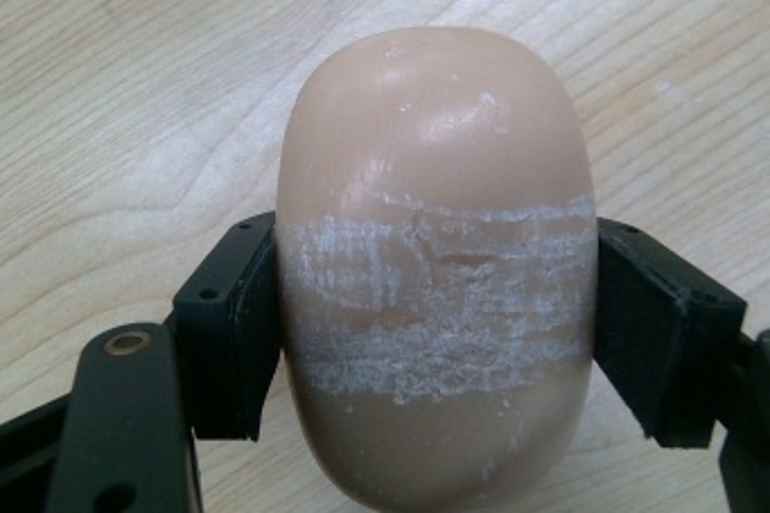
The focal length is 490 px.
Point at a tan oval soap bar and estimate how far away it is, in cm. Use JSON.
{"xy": [436, 231], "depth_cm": 6.7}
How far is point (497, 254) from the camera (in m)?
0.068
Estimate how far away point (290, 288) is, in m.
0.076
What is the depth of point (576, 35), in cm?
12.6
